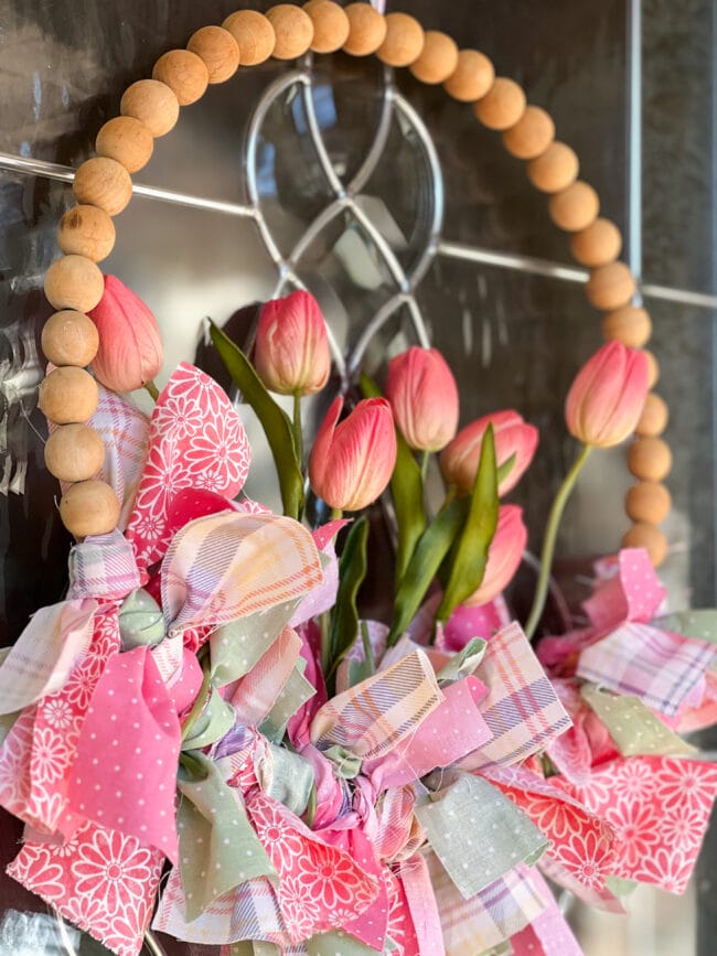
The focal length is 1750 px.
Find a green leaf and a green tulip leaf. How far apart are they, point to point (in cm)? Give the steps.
Green leaf: pixel (474, 533), depth ~ 65.6 cm
Green tulip leaf: pixel (268, 421), depth ~ 62.7 cm
Offset in the image plane ~ 8.6 cm
Depth offset = 65.6 - 62.7 = 2.9 cm
Distance = sqrt(offset in the image plane**2 + depth offset**2) = sqrt(8.6**2 + 2.9**2) = 9.1 cm
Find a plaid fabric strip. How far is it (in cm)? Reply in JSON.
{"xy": [515, 701], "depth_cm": 61.8}
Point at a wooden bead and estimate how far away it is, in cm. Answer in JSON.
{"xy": [89, 508], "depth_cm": 56.3}
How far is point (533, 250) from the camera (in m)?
0.750
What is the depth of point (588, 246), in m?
0.737
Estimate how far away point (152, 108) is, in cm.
59.7
